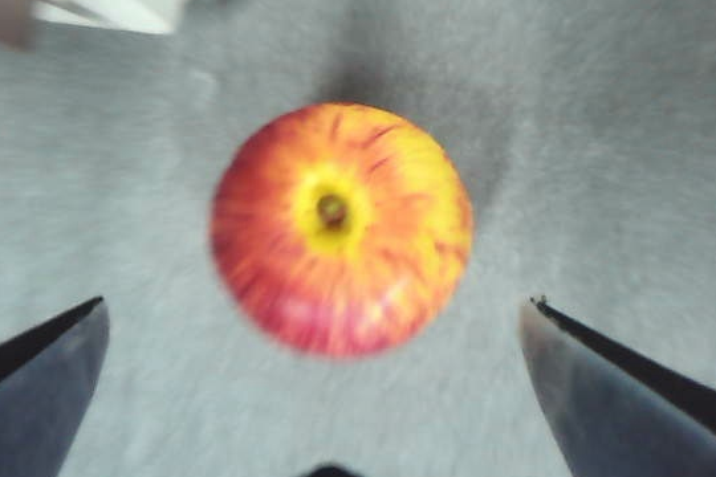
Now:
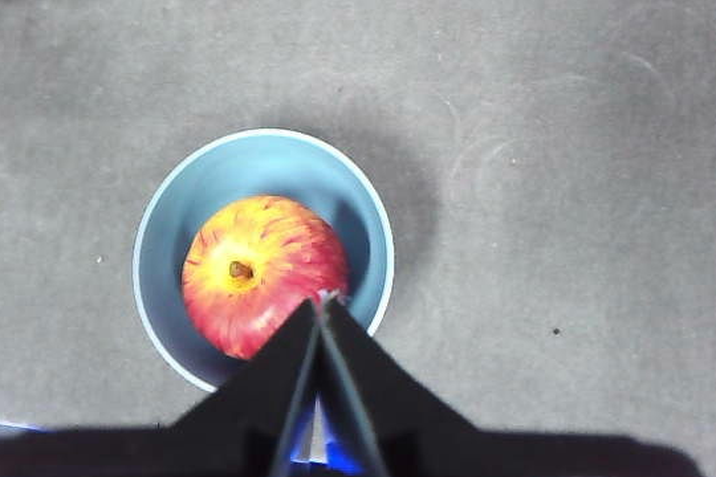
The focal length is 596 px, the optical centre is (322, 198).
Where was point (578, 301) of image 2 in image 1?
out of view
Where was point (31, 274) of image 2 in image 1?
out of view
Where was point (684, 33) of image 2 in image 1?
out of view
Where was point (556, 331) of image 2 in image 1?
out of view
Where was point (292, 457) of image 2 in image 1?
on the gripper
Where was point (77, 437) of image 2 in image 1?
on the gripper
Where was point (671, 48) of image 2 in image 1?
out of view
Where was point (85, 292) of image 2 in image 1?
out of view
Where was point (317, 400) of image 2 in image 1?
on the gripper
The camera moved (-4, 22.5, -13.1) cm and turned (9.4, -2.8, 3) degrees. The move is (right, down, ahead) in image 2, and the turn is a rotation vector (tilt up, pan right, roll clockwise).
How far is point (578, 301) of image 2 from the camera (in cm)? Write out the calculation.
Match in image 1: out of view, so can't triangulate
Estimated depth ≈ 28.8 cm
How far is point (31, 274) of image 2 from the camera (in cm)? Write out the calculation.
Match in image 1: out of view, so can't triangulate
Estimated depth ≈ 34.9 cm
